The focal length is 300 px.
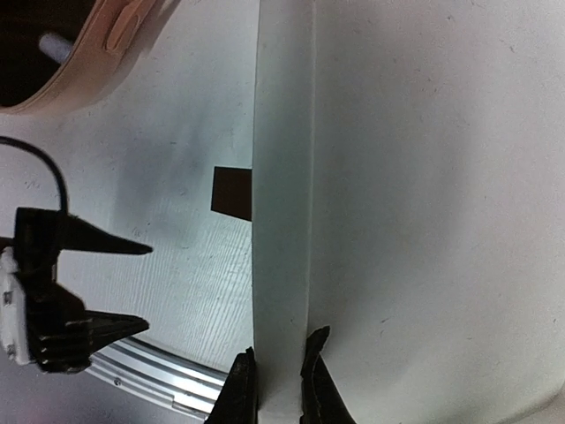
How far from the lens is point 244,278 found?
1.109 feet

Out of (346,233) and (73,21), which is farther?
(73,21)

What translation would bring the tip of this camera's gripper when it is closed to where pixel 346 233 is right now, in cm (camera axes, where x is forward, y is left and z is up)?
(1.3, -2.5, 4.4)

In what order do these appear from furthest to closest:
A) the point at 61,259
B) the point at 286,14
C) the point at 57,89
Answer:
the point at 61,259 → the point at 57,89 → the point at 286,14

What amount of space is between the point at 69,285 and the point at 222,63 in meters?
0.347

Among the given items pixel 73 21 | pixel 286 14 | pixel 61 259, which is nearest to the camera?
pixel 286 14

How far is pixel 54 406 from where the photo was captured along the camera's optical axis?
35.6 cm

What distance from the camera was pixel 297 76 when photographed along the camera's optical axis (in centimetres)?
7.3

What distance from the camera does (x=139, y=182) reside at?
0.321 meters

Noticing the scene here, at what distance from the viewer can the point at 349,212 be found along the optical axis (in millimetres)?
108

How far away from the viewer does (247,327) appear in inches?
13.65

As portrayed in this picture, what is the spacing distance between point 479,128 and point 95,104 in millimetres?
378

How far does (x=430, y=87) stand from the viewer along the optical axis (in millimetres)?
111

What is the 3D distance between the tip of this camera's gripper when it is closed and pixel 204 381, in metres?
0.320

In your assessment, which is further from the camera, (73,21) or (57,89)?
(73,21)

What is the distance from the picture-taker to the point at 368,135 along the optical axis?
0.110 metres

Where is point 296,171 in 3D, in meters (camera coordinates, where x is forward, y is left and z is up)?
(0.075, -0.005, 0.010)

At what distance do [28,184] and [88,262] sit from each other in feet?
0.472

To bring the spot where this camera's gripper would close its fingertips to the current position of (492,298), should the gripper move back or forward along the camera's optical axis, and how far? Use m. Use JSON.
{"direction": "forward", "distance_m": 0.027}

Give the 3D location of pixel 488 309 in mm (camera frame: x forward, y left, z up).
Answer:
(121, -107, -49)

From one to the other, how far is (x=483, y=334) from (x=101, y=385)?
472 mm

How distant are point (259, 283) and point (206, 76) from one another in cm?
29.4

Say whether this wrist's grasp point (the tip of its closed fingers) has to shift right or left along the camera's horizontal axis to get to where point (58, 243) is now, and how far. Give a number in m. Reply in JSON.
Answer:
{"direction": "left", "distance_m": 0.140}

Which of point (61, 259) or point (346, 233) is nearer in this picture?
point (346, 233)

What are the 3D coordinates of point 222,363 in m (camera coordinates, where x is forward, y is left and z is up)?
(0.354, 0.070, -0.194)

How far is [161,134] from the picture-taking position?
0.314 m

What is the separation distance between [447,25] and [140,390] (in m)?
0.496
